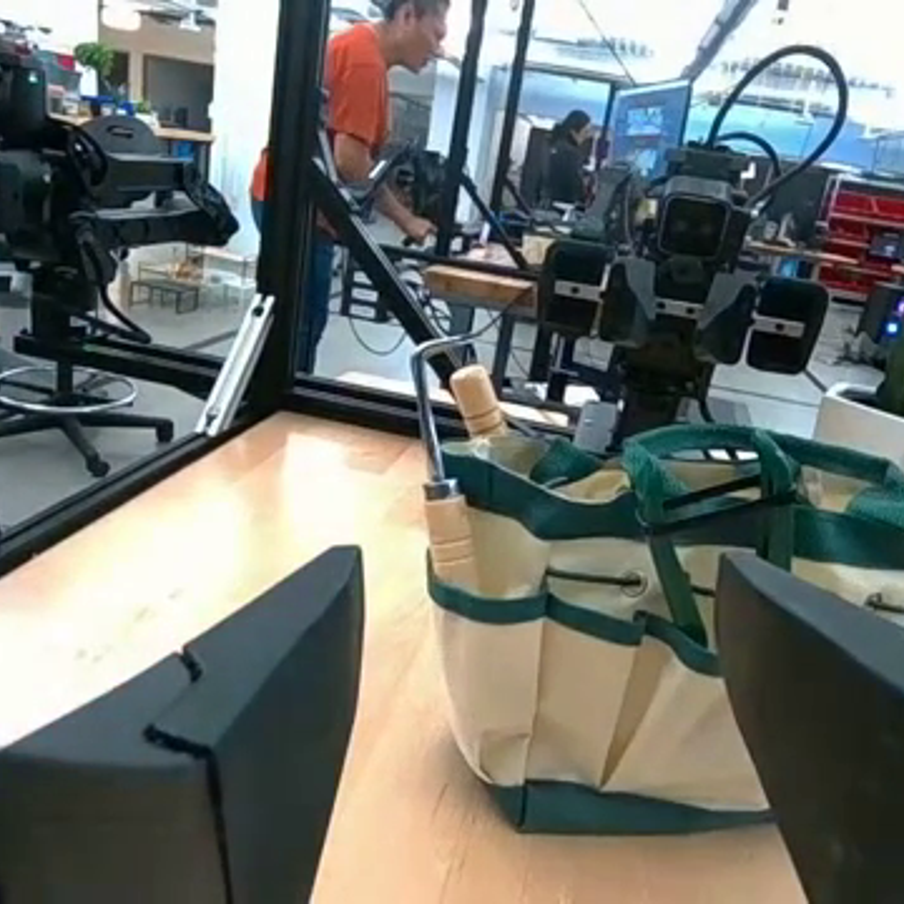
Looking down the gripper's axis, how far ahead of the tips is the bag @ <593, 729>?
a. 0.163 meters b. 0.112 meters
a

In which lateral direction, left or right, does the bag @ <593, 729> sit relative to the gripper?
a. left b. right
b

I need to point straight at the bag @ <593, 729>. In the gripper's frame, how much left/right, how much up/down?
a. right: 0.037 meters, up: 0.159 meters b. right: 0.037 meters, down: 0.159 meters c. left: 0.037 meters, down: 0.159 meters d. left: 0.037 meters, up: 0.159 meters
b

